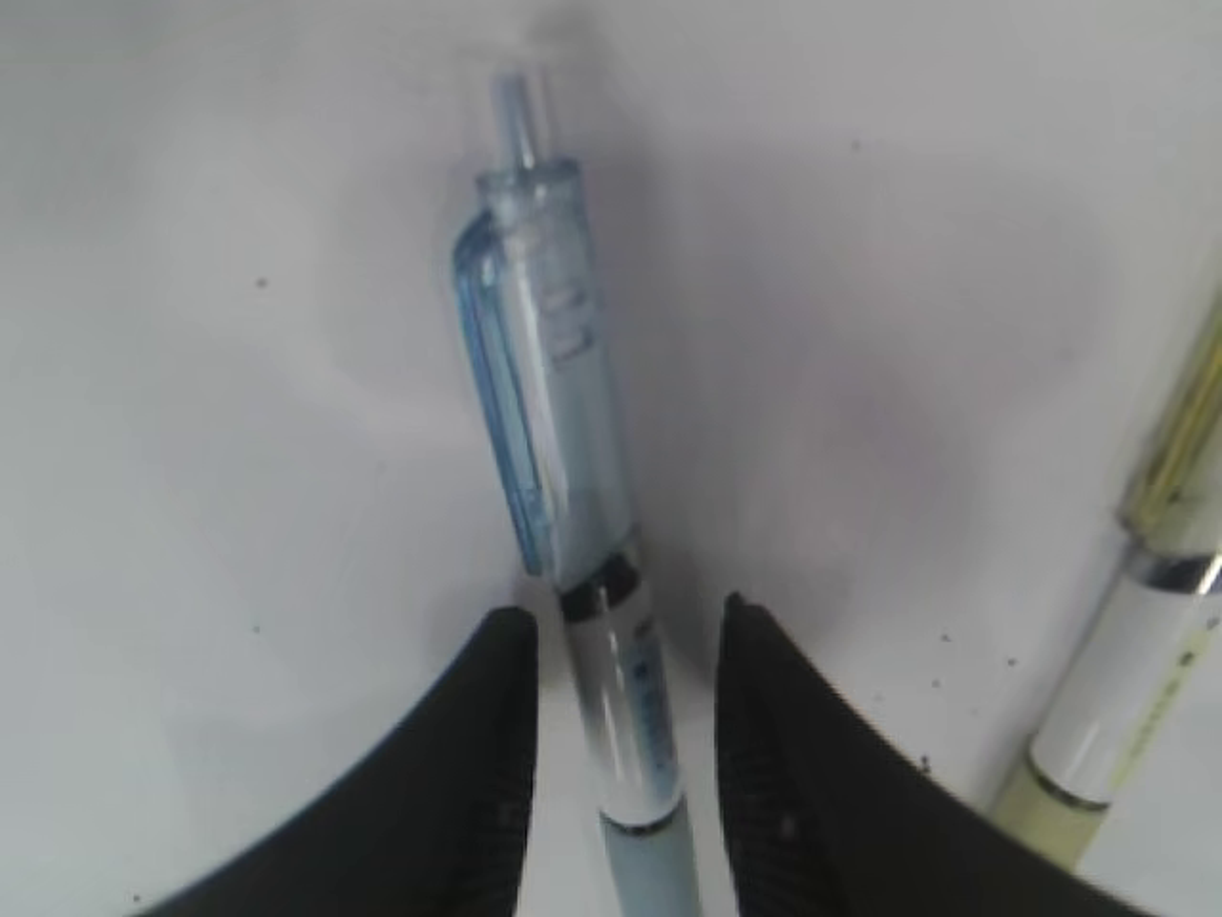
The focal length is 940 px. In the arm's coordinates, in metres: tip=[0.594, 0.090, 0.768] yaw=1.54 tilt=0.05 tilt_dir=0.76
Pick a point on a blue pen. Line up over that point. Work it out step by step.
Blue pen: pixel (575, 575)
Going straight down, the gripper lands at: (630, 672)
Offset right in the picture ≈ -0.007 m
Offset up in the picture ≈ 0.017 m
Picture right, in the arm's axes = (cos(yaw), sin(yaw)) = (cos(1.54), sin(1.54)) = (0.031, 1.000)
Picture up, in the arm's axes = (-sin(yaw), cos(yaw)) = (-1.000, 0.031)
Move = offset right * picture right + offset up * picture up = -0.007 * (0.031, 1.000) + 0.017 * (-1.000, 0.031) = (-0.017, -0.006) m
New position = tip + move = (0.594, 0.090) + (-0.017, -0.006) = (0.577, 0.084) m
Distance to move = sqrt((-0.017)^2 + (-0.006)^2) = 0.018 m
Lined up to begin with (within 0.02 m)? 0.018 < 0.02, so yes
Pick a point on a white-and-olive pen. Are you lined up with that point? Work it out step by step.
White-and-olive pen: pixel (1146, 633)
Going straight down, the gripper lands at: (630, 672)
Offset right in the picture ≈ 0.063 m
Offset up in the picture ≈ 0.008 m
Picture right, in the arm's axes = (cos(yaw), sin(yaw)) = (cos(1.54), sin(1.54)) = (0.031, 1.000)
Picture up, in the arm's axes = (-sin(yaw), cos(yaw)) = (-1.000, 0.031)
Move = offset right * picture right + offset up * picture up = 0.063 * (0.031, 1.000) + 0.008 * (-1.000, 0.031) = (-0.006, 0.063) m
New position = tip + move = (0.594, 0.090) + (-0.006, 0.063) = (0.588, 0.153) m
Distance to move = sqrt((-0.006)^2 + 0.063^2) = 0.063 m
Lined up (within 0.02 m)? 0.063 >= 0.02, so no
